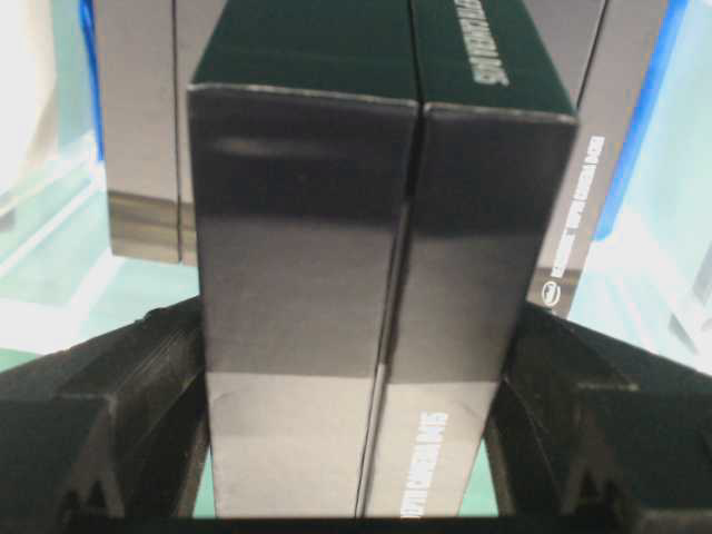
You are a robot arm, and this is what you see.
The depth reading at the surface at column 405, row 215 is 0.104 m.
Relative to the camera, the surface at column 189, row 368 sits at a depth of 0.121 m.
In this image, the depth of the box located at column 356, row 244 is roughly 0.106 m.
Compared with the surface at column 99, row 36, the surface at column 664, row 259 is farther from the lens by 0.055 m.
